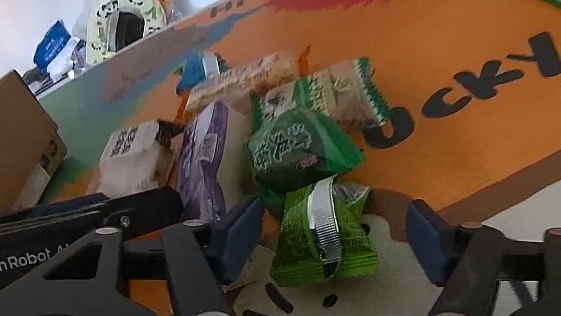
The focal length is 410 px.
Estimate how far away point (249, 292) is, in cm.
16.7
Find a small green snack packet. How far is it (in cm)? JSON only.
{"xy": [325, 242], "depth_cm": 13.9}
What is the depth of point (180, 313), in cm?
5.8
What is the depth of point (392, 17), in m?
0.332
